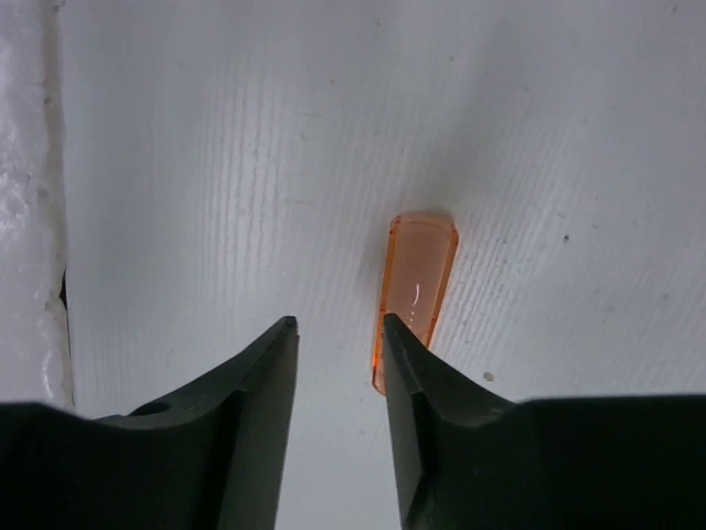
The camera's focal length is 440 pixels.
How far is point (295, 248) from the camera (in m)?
0.189
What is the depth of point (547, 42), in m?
0.148
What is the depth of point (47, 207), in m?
0.196
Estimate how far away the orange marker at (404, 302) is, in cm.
18.0
